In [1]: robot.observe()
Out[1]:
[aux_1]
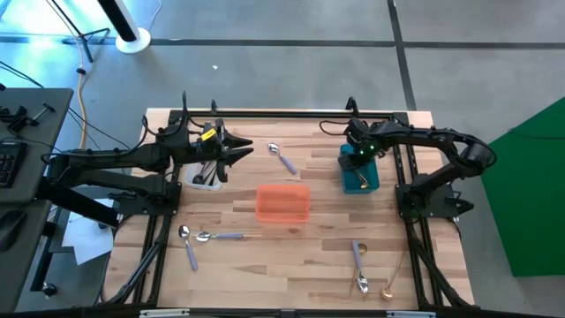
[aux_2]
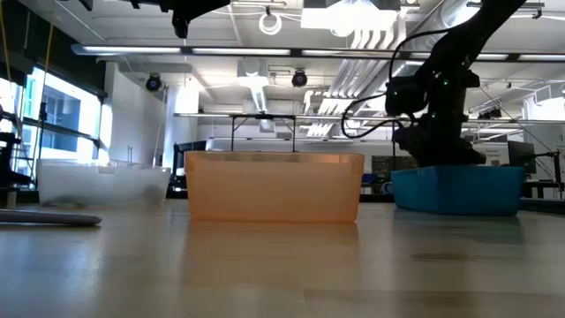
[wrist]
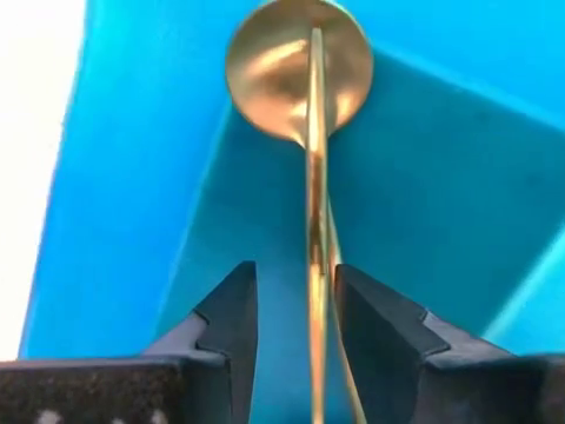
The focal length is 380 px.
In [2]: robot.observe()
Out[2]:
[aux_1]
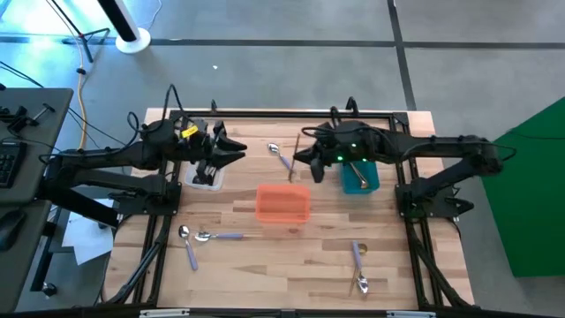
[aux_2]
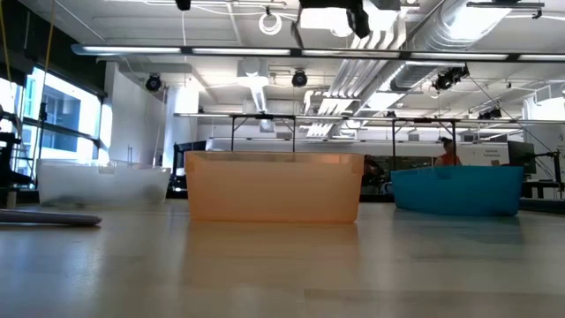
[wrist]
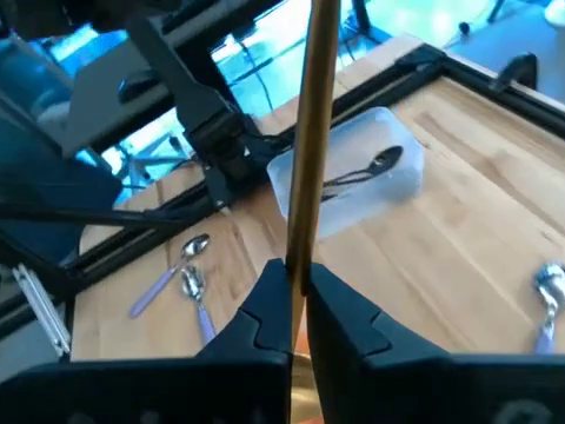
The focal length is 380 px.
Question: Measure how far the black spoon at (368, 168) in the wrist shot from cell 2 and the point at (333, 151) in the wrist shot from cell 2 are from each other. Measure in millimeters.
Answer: About 73 mm.

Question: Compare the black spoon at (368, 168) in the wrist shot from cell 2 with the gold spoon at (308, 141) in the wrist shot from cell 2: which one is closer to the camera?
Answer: The gold spoon is closer to the camera.

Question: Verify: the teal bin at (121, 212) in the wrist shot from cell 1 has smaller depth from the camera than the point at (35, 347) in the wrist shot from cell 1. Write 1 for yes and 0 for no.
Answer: 1

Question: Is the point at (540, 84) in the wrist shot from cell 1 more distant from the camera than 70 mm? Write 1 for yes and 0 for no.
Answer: 1

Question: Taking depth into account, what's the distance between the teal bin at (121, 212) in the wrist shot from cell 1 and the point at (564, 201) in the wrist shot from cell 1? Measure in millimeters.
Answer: Somewhere around 141 mm.

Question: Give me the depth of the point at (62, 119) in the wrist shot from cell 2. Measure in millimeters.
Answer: That's 1527 mm.

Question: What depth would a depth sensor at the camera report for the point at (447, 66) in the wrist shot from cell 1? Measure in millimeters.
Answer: Its depth is about 106 mm.

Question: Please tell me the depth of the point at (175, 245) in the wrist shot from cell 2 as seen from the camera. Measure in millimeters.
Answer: I'd say 626 mm.

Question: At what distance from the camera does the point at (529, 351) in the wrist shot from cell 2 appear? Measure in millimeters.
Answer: It's about 342 mm away.

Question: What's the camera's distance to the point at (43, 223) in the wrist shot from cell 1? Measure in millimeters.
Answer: Somewhere near 142 mm.

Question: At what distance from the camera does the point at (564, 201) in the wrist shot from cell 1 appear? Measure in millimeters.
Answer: I'd estimate 112 mm.

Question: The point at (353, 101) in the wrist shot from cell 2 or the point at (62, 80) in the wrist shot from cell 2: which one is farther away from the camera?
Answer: The more distant is the point at (62, 80) in the wrist shot from cell 2.

